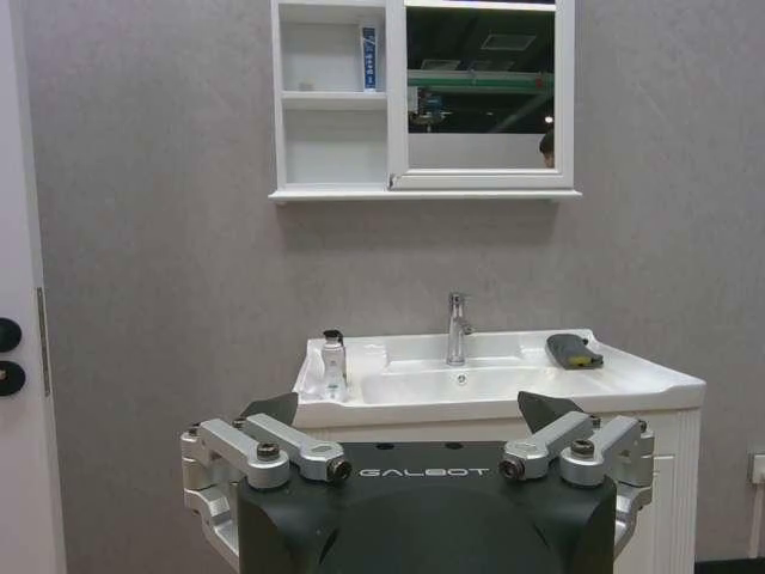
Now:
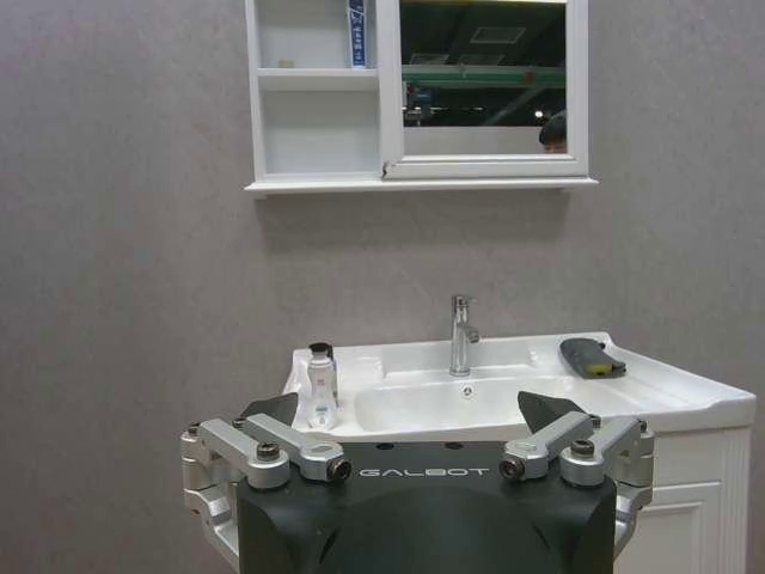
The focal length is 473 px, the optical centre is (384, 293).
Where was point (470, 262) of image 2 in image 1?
[467, 263]
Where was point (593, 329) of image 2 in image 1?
[577, 326]
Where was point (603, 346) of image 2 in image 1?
[586, 341]
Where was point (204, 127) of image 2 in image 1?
[233, 141]
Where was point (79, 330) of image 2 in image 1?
[120, 318]
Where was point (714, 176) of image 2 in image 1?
[691, 189]
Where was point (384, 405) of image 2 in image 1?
[387, 389]
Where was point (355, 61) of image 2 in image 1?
[367, 84]
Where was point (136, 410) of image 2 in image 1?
[168, 390]
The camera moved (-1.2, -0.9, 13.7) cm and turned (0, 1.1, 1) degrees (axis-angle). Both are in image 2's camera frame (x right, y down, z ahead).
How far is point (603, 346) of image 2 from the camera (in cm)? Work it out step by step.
Same point in image 1: (586, 341)
Lens distortion: small
With the camera's turn undone = (586, 341) rotated by (0, -1.1, -1) degrees = (576, 337)
Disparity in x = 576 − 603 = -27 px
Pixels from centre = 576 − 384 = 192 px
Depth = (focal length × move right − pixels from centre × move ahead) ÷ disparity = (473 × (-1.2) − 192 × 13.7) ÷ (-27) = (-567.6 − 2630.4) ÷ (-27) = -3198 ÷ (-27) = 118.4 cm
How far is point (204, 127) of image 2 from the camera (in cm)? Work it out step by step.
Same point in image 1: (233, 141)
Lens distortion: small
With the camera's turn undone = (233, 141) rotated by (0, -1.1, -1) degrees = (220, 143)
Disparity in x = 220 − 204 = 16 px
Pixels from centre = 220 − 384 = -164 px
Depth = (focal length × move right − pixels from centre × move ahead) ÷ disparity = (473 × (-1.2) − (-164) × 13.7) ÷ 16 = (-567.6 − (-2246.8)) ÷ 16 = 1679.2 ÷ 16 = 105.0 cm
